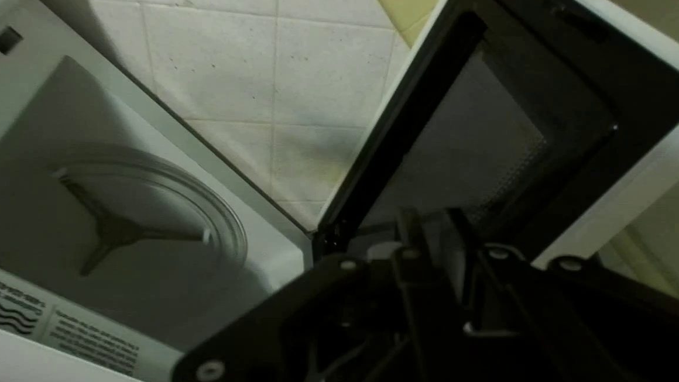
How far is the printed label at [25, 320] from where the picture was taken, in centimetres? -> 20.8 centimeters
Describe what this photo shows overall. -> An open microwave is seen at a tilted angle, with its inside on the left and its door swung open on the right. A tiled wall is visible behind it. Dark gripper parts fill the bottom of the view.
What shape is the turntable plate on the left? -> The turntable plate is round.
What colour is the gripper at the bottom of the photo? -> The gripper is black.
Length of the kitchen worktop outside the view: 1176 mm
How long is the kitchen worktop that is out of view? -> 1176 mm
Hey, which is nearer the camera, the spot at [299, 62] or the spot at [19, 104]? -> the spot at [19, 104]
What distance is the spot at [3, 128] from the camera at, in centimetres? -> 25.0 centimeters
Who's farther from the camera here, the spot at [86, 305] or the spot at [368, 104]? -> the spot at [86, 305]
